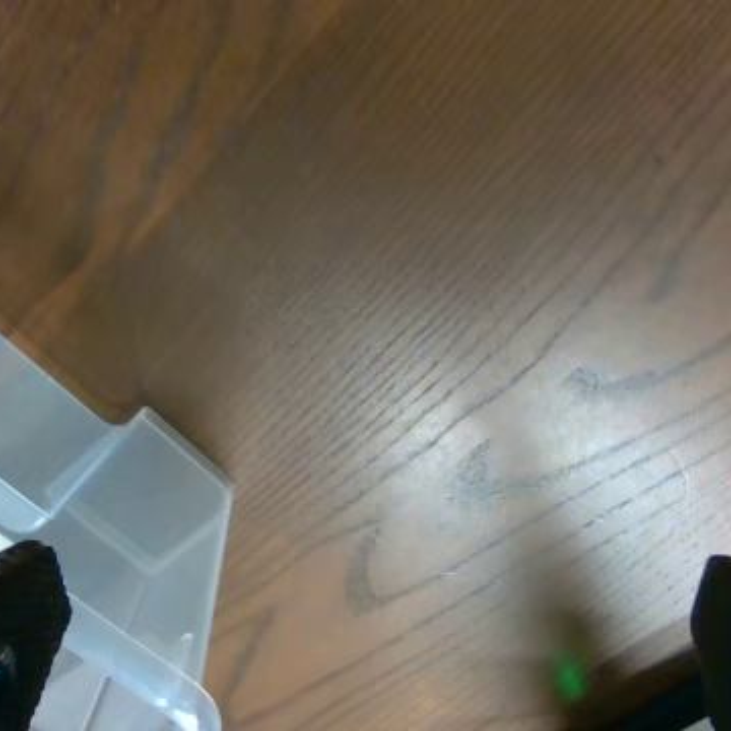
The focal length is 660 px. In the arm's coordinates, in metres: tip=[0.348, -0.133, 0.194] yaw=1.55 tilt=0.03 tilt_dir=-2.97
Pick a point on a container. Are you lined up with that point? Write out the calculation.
Container: pixel (31, 447)
Going straight down, the gripper lands at: (375, 257)
Gap right in the image ~ -0.173 m
Gap up in the image ~ -0.099 m
Image right, in the arm's axes = (cos(yaw), sin(yaw)) = (cos(1.55), sin(1.55)) = (0.021, 1.000)
Image up, in the arm's axes = (-sin(yaw), cos(yaw)) = (-1.000, 0.021)
Move = gap right * image right + gap up * image up = -0.173 * (0.021, 1.000) + (-0.099) * (-1.000, 0.021) = (0.095, -0.175) m
Target = tip + move = (0.348, -0.133) + (0.095, -0.175) = (0.443, -0.308) m
Length of the move = sqrt(0.095**2 + (-0.175)**2) = 0.199 m
Lined up (within 0.02 m)? 0.199 >= 0.02, so no
